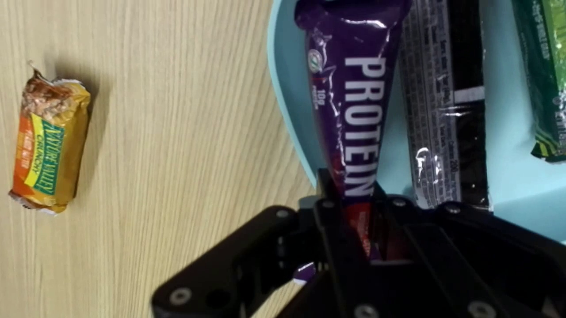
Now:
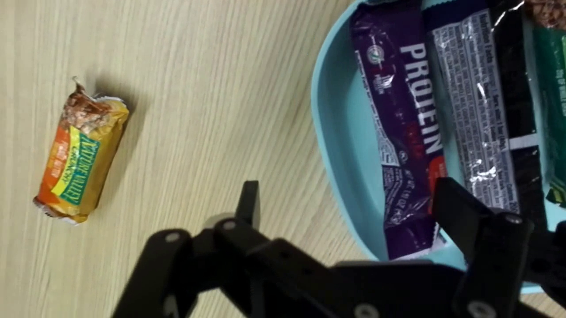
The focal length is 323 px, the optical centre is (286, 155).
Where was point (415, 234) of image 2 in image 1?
hidden
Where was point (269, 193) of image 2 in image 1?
[242, 169]
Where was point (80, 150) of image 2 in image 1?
[45, 138]
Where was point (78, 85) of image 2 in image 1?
[34, 69]
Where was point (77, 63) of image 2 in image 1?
[33, 47]
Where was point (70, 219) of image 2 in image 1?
[48, 210]
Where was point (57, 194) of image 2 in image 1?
[31, 185]
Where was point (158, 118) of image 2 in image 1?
[123, 98]
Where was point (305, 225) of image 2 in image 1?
[283, 200]
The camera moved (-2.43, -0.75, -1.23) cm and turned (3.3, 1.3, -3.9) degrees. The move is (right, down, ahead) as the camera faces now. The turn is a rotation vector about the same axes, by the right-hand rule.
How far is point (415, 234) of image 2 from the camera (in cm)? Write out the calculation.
Match in image 1: hidden, so can't triangulate
Depth by eye: about 18.7 cm
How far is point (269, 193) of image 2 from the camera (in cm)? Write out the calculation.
Match in image 1: (242, 169)
Lens distortion: small
Without the rotation = (242, 169) rotated by (-3.3, -1.3, 3.9) degrees = (233, 184)
Shift in x = 233 - 269 = -36 px
Pixels from centre = 233 - 286 = -53 px
Depth = (focal length * move right - pixels from centre * move ahead) / shift = (323 * (-2.43) - (-53) * (-1.23)) / (-36) = (-784.89 - 65.19) / (-36) = -850.08 / (-36) = 23.6 cm
